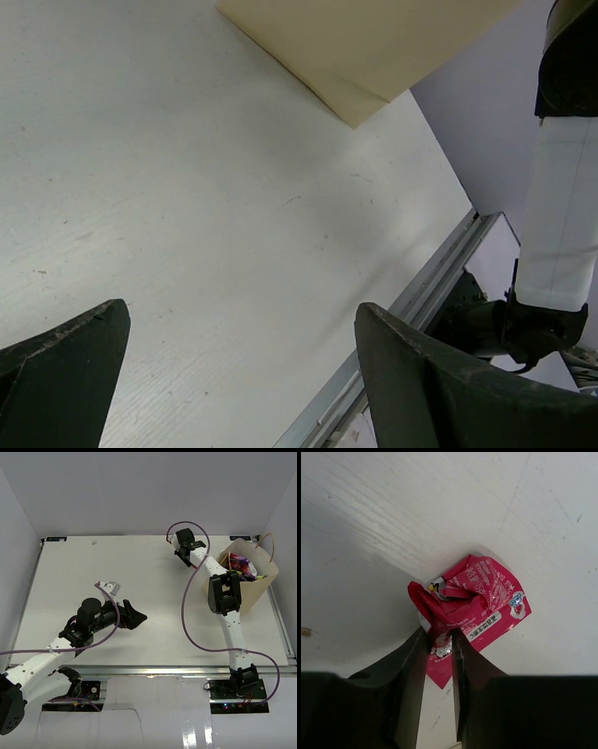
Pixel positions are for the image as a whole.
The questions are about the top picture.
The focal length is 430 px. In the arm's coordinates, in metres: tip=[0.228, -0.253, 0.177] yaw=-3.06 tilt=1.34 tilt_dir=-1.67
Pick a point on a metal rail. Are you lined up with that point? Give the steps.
Metal rail: at (347, 385)
Going straight down, the gripper lands at: (96, 366)
Error right in the image ≈ 0.231 m
Error up in the image ≈ 0.004 m
Image right, in the arm's axes = (cos(yaw), sin(yaw)) = (cos(-3.06), sin(-3.06)) = (-0.997, -0.082)
Image up, in the arm's axes = (-sin(yaw), cos(yaw)) = (0.082, -0.997)
Move = error right * image right + error up * image up = 0.231 * (-0.997, -0.082) + 0.004 * (0.082, -0.997) = (-0.230, -0.023) m
New position = tip + move = (0.228, -0.253) + (-0.230, -0.023) = (-0.002, -0.276) m
Distance to move = sqrt((-0.230)^2 + (-0.023)^2) = 0.231 m
Lined up (within 0.02 m)? 0.231 >= 0.02, so no
